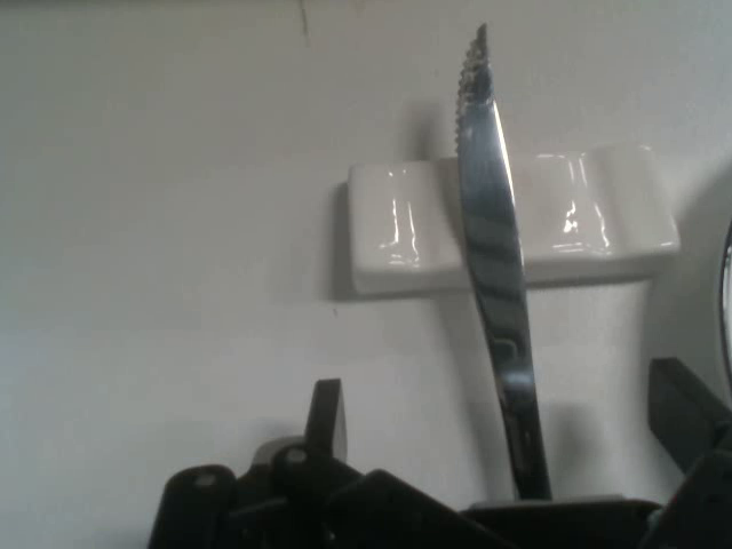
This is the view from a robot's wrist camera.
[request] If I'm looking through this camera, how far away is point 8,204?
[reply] Approximately 9.7in
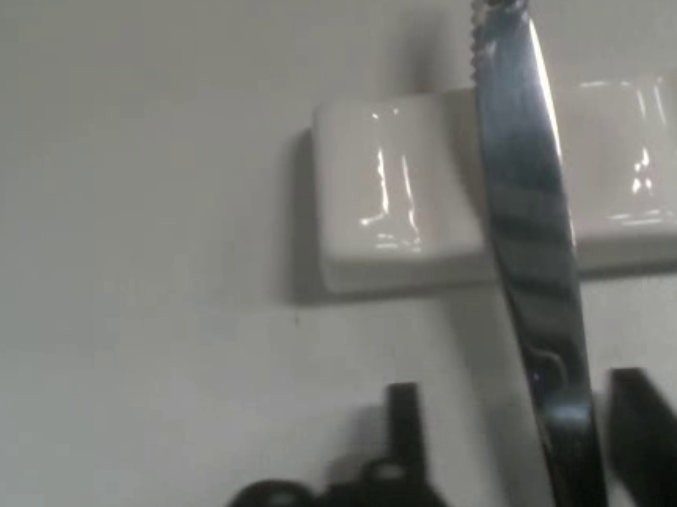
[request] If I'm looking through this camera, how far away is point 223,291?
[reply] Approximately 8.6in
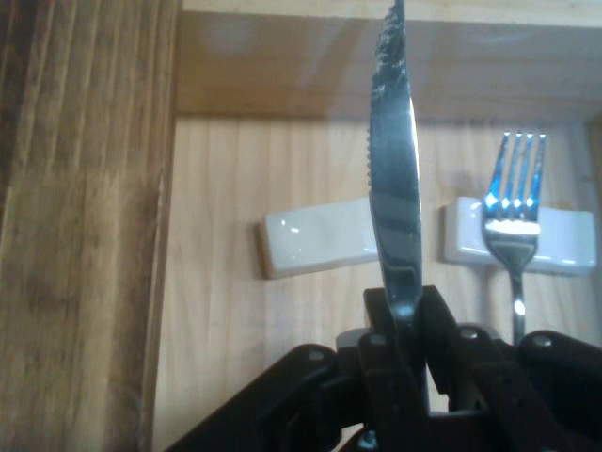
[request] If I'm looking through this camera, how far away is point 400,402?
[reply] Approximately 4.1in
